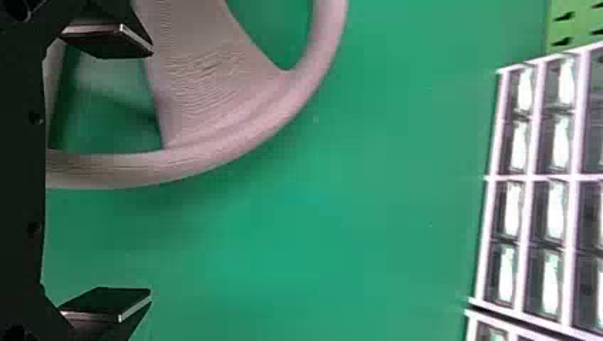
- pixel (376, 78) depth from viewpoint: 12.3 inches.
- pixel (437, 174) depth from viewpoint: 14.0 inches.
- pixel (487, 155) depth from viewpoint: 16.4 inches.
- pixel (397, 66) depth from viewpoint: 12.9 inches.
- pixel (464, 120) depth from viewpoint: 15.3 inches.
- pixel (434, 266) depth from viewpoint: 13.7 inches.
